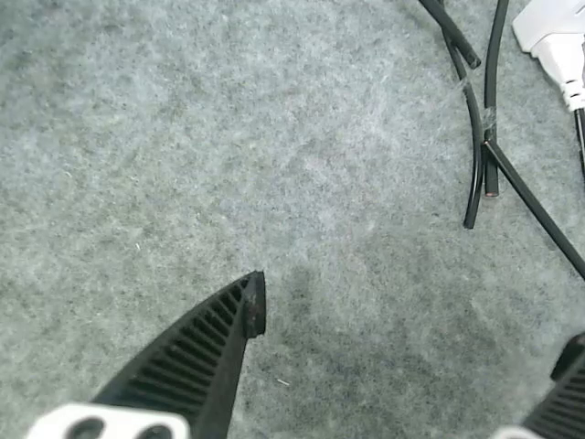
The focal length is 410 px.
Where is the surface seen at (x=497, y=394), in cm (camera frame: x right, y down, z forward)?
(7.6, 6.7, 15.9)

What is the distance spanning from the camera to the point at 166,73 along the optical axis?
165 mm

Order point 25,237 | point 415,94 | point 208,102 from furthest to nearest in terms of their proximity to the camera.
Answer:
point 415,94, point 208,102, point 25,237

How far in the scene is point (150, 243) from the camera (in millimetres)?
149

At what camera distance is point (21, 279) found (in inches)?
5.44

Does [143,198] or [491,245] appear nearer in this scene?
[143,198]

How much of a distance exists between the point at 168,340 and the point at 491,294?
0.131 meters

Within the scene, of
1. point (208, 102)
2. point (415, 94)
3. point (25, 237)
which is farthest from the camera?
point (415, 94)

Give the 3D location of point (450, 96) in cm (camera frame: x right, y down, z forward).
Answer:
(6.9, -5.7, 18.9)

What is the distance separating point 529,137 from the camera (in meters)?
0.193

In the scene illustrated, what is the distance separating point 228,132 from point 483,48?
0.438 ft

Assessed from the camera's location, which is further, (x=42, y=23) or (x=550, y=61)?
(x=550, y=61)

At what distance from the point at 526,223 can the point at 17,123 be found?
0.207 meters

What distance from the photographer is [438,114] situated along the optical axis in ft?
0.609

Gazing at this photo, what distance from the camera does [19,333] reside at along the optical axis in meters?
0.134

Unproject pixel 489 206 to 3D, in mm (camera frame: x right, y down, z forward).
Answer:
(82, -6, 179)

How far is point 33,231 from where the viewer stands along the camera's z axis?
14.2 centimetres

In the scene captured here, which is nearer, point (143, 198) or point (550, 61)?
point (143, 198)

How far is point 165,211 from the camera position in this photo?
0.152m

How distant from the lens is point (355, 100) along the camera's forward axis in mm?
179

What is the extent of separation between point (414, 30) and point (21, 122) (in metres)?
0.170

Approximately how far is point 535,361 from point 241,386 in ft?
0.381

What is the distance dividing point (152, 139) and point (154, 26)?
0.049 meters
